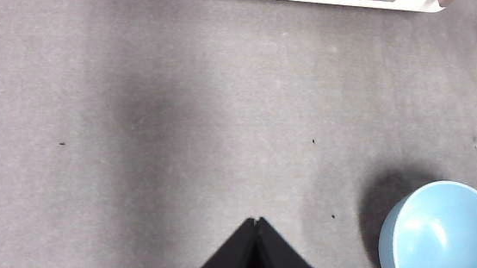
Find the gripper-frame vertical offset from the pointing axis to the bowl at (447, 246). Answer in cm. 15 cm down
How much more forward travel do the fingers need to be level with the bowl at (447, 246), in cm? 22 cm
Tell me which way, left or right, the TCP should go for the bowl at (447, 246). right
